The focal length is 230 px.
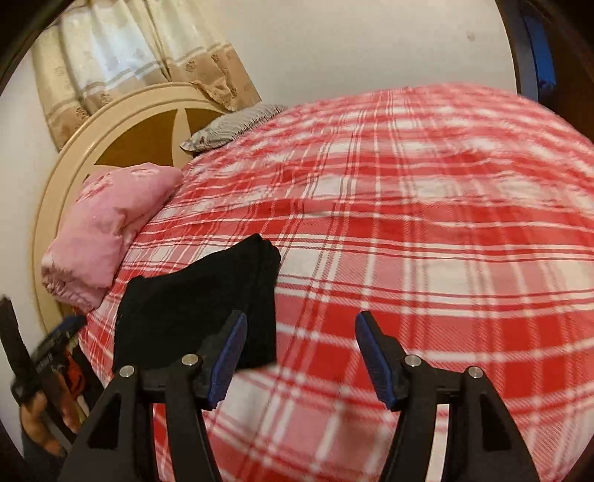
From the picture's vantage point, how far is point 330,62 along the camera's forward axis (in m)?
1.36

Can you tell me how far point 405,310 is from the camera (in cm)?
18.6

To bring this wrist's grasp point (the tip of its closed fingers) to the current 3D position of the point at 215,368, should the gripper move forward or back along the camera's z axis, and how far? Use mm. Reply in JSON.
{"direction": "back", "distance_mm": 58}

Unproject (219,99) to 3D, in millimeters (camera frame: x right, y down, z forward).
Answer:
(-514, -1009, 1164)

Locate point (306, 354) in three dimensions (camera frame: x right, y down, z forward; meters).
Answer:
(0.007, 0.087, 0.187)

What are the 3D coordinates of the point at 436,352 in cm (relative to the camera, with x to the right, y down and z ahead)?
(11.2, 7.9, 14.8)

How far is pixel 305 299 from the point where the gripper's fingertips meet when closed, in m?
0.10

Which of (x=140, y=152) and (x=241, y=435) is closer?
(x=241, y=435)

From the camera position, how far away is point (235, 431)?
0.15 meters

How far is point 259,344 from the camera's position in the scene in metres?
0.19

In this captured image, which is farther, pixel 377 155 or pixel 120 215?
pixel 120 215

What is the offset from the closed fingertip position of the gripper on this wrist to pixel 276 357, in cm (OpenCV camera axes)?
(-2.1, 5.5, 5.8)

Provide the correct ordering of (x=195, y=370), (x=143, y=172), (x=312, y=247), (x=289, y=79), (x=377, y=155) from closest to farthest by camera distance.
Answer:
(x=195, y=370) < (x=312, y=247) < (x=377, y=155) < (x=143, y=172) < (x=289, y=79)

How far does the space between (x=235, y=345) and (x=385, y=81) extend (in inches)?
84.72

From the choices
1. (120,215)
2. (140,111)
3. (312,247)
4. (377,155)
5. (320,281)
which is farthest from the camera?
(140,111)

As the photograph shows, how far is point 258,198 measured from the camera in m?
0.42

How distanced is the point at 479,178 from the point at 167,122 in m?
1.32

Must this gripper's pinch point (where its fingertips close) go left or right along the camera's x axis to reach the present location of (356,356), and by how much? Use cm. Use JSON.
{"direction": "right", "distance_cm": 4.7}

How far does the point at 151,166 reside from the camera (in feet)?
2.08

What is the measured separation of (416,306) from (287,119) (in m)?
1.02

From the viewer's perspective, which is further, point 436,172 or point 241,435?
point 436,172

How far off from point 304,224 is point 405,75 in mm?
2024

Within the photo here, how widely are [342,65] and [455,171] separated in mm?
1792

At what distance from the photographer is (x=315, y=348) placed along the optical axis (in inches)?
7.42

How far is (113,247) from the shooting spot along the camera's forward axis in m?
0.44

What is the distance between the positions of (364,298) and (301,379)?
94 mm

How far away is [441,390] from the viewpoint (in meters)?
0.06
